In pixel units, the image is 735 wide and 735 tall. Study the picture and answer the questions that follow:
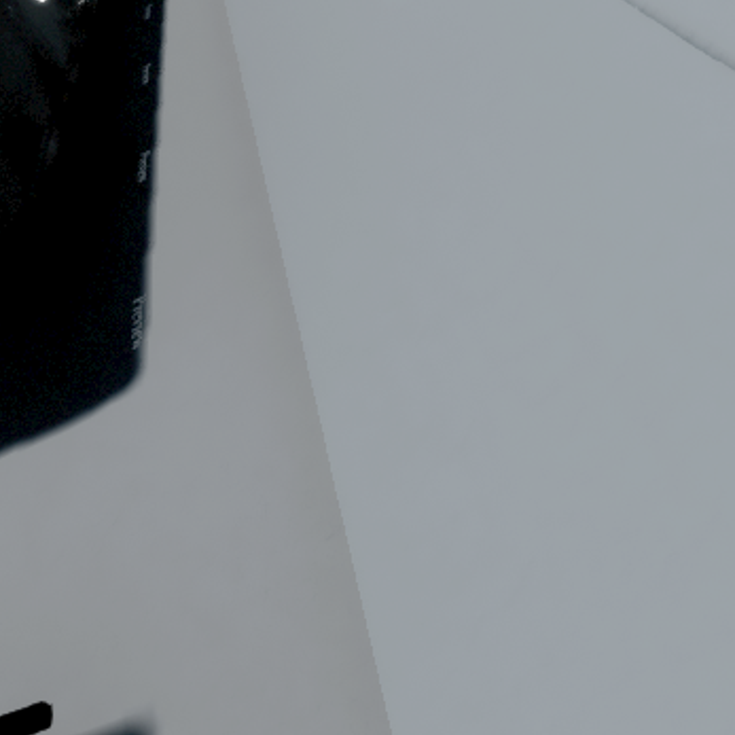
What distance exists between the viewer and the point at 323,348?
139 inches

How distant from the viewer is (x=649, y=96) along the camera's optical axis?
149 inches

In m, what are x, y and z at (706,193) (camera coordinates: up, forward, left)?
(0.77, 3.24, -1.46)

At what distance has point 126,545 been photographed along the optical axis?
3.85 metres

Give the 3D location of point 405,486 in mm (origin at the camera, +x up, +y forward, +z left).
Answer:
(-491, 2875, -137)

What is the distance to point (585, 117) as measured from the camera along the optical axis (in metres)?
3.86

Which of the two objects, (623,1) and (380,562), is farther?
(623,1)

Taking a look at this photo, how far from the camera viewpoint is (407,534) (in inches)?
108

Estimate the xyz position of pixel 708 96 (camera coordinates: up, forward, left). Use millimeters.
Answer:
(1335, 3602, -1635)

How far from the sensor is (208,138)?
670 centimetres

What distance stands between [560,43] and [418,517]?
3.23 metres

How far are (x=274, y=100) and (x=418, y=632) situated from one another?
4.49 metres

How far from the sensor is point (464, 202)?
381cm

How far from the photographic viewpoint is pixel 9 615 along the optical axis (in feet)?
12.6

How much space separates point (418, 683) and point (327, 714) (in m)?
0.72

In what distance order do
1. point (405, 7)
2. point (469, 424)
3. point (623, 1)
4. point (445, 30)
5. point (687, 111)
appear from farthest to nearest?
point (405, 7) → point (445, 30) → point (623, 1) → point (687, 111) → point (469, 424)

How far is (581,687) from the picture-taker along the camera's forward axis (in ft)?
7.28

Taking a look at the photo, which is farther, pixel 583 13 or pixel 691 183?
pixel 583 13

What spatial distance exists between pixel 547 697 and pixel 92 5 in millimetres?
7765

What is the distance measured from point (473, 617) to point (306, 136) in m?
3.67

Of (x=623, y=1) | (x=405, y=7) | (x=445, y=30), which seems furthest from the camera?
(x=405, y=7)

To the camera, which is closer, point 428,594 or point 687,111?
point 428,594

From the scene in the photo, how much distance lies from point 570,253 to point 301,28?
4194 mm
